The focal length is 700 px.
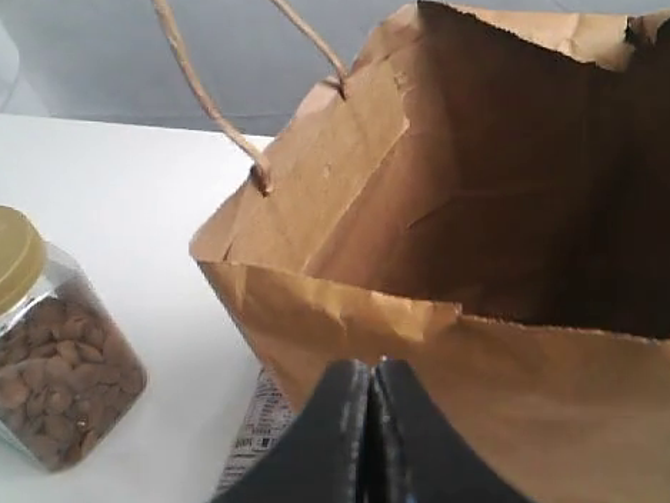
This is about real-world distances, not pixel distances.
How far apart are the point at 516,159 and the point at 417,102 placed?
0.231 ft

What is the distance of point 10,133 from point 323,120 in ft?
2.26

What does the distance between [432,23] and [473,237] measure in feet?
0.48

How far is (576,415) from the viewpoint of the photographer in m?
0.20

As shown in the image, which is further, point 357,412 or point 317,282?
point 317,282

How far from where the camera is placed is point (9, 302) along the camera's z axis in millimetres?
420

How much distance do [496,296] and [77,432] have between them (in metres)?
0.30

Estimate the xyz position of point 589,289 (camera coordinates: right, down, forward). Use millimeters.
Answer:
(170, 25, 466)

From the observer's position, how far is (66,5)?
3.201 feet

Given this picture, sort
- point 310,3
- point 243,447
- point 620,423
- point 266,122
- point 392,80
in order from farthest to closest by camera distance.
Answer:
point 266,122, point 310,3, point 243,447, point 392,80, point 620,423

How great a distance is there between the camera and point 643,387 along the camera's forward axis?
0.603ft

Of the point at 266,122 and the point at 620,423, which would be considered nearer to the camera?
the point at 620,423

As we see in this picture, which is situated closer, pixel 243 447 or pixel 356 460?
pixel 356 460

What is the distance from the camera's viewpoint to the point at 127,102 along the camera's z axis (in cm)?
108.0

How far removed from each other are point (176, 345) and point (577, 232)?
12.85 inches

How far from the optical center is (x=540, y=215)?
16.98 inches

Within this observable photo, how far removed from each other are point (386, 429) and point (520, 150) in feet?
1.08

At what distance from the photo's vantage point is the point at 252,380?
1.759ft

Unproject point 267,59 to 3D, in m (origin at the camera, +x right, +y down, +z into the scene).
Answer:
(-0.091, -0.263, 0.967)

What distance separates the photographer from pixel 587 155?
39.0cm

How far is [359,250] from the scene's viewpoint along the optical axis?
1.209ft

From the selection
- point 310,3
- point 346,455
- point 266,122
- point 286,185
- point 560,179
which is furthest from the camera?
point 266,122

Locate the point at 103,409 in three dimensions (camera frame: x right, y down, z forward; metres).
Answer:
(-0.164, 0.112, 0.510)
